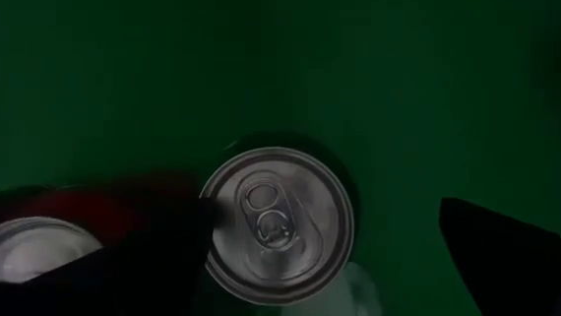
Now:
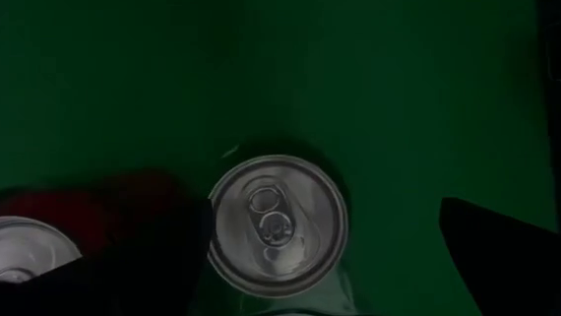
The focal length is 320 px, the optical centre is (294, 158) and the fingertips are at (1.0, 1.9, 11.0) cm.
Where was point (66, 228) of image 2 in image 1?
[91, 228]
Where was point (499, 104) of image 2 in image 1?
[529, 105]
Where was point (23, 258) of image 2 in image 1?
[48, 260]
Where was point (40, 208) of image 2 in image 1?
[64, 208]
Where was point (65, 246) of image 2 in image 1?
[92, 247]
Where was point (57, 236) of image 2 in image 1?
[84, 237]
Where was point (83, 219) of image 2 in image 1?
[110, 218]
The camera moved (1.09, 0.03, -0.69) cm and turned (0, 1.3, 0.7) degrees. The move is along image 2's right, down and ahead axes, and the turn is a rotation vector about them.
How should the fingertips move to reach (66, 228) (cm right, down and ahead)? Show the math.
Match in image 1: (91, 228)
Lens distortion: small
Without the rotation = (91, 228) rotated by (0, -1.3, -0.7) degrees = (82, 232)
Parallax in x = 82 - 66 = 16 px
Pixels from centre = 82 - 294 = -212 px
Depth = (focal length * move right - pixels from centre * move ahead) / parallax = (320 * 1.09 - (-212) * (-0.69)) / 16 = (348.8 - 146.28) / 16 = 202.52 / 16 = 12.7 cm
Right of the camera ≈ -9.2 cm
Down from the camera ≈ 2.8 cm
From the fingertips = (right, down, depth) - fingertips = (-9.2, 2.8, 12.7) - (1.0, 1.9, 11.0) = (-10.2, 0.9, 1.7) cm
Between the fingers? no
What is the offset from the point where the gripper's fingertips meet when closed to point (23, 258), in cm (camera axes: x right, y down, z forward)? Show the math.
Match in image 1: (48, 260)
Lens distortion: small
Without the rotation = (48, 260) rotated by (0, -1.3, -0.7) degrees = (38, 265)
Parallax in x = 38 - 23 = 15 px
Pixels from centre = 38 - 294 = -256 px
Depth = (focal length * move right - pixels from centre * move ahead) / parallax = (320 * 1.09 - (-256) * (-0.69)) / 15 = (348.8 - 176.64) / 15 = 172.16 / 15 = 11.5 cm
Right of the camera ≈ -9.9 cm
Down from the camera ≈ 3.6 cm
From the fingertips = (right, down, depth) - fingertips = (-9.9, 3.6, 11.5) - (1.0, 1.9, 11.0) = (-10.9, 1.7, 0.5) cm
Between the fingers? no
